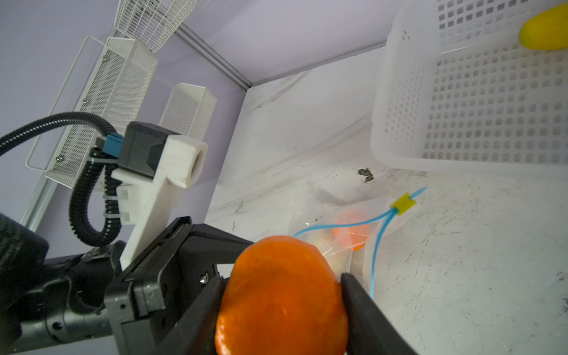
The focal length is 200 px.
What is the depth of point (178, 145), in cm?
13.2
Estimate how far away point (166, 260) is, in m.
0.128
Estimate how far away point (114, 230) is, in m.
0.147
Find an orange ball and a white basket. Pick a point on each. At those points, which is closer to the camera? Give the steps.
Orange ball: pixel (282, 313), depth: about 7.1 cm
White basket: pixel (470, 110), depth: about 29.5 cm
Comparison: 7.1 < 29.5
Closer: orange ball
